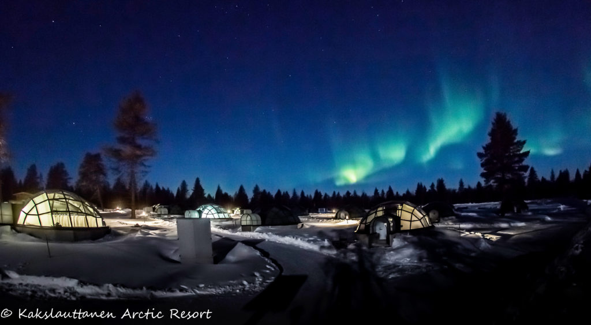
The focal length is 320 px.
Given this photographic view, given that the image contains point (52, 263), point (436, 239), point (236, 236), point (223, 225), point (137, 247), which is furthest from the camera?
point (223, 225)

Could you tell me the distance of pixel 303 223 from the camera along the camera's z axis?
1540 inches

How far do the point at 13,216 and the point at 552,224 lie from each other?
37216 millimetres

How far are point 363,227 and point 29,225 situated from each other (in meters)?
20.5

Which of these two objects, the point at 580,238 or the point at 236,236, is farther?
the point at 236,236

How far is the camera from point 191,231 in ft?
43.1

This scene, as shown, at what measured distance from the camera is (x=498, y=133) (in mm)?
47156

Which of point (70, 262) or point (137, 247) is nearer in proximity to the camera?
point (70, 262)

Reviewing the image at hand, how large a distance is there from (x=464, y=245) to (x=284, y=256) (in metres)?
9.54

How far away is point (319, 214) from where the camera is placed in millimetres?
69625

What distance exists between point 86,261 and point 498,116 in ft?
178

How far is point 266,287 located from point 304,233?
16.3m

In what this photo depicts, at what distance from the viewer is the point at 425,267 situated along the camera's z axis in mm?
13016

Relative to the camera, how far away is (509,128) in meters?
46.8

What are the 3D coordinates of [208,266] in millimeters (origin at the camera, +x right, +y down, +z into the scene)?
(-3174, 3818, 11836)

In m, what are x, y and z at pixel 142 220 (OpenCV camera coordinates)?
(-17.53, 6.63, 37.19)

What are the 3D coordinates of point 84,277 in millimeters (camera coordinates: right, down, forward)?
(-5669, 3102, 8703)

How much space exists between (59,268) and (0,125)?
21.9 m

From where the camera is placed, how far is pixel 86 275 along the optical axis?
8.98 metres

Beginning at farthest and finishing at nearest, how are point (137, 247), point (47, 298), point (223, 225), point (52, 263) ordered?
1. point (223, 225)
2. point (137, 247)
3. point (52, 263)
4. point (47, 298)

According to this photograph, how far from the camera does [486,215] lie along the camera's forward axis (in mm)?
39281

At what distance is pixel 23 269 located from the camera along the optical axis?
8.84m

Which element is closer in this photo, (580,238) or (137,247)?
(580,238)
